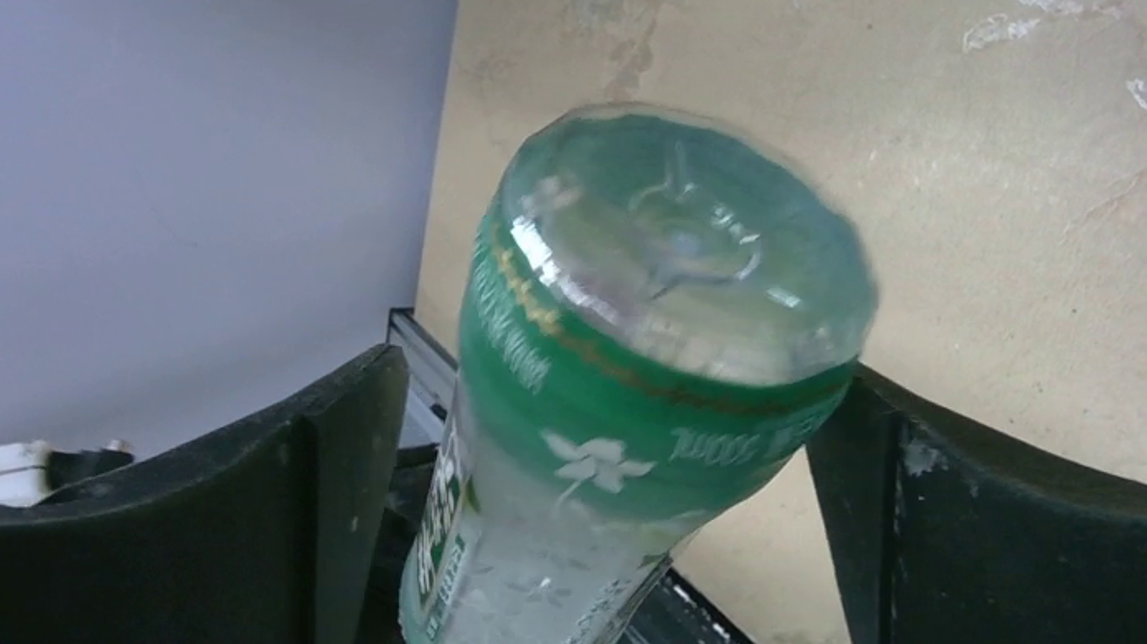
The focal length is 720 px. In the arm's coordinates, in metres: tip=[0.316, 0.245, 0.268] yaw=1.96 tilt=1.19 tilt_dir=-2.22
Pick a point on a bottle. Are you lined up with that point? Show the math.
Bottle: at (669, 300)
Spot straight below the gripper: (1067, 323)
Error right in the image ≈ 0.046 m (measured parallel to the ground, though from here the point appears left of the landing spot)
Error up in the image ≈ 0.011 m
Image right, in the arm's axes = (cos(yaw), sin(yaw)) = (cos(1.96), sin(1.96)) = (-0.379, 0.925)
Image up, in the arm's axes = (-sin(yaw), cos(yaw)) = (-0.925, -0.379)
Move = error right * image right + error up * image up = 0.046 * (-0.379, 0.925) + 0.011 * (-0.925, -0.379) = (-0.028, 0.038) m
New position = tip + move = (0.316, 0.245) + (-0.028, 0.038) = (0.288, 0.283) m
Length of the move = sqrt((-0.028)^2 + 0.038^2) = 0.047 m
Lined up (within 0.02 m)? 0.047 >= 0.02, so no
